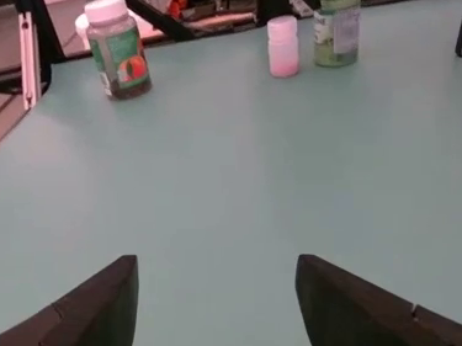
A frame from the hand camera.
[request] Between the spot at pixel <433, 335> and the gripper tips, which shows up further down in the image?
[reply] In the image, the spot at pixel <433, 335> appears further down.
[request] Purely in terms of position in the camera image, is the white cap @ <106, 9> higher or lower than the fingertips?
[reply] In the camera image, the white cap @ <106, 9> appears higher than the fingertips.
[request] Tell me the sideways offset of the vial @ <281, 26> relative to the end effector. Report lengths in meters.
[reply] Around 0.103 m to the right.
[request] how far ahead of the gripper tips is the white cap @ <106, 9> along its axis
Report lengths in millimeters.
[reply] 420 mm forward.
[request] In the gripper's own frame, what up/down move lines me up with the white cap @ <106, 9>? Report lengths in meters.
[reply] It's 0.104 m up.
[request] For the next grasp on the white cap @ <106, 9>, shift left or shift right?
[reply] For the white cap @ <106, 9>, it's left.
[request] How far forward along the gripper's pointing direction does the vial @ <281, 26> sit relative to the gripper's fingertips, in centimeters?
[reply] Approx. 38.3 cm.
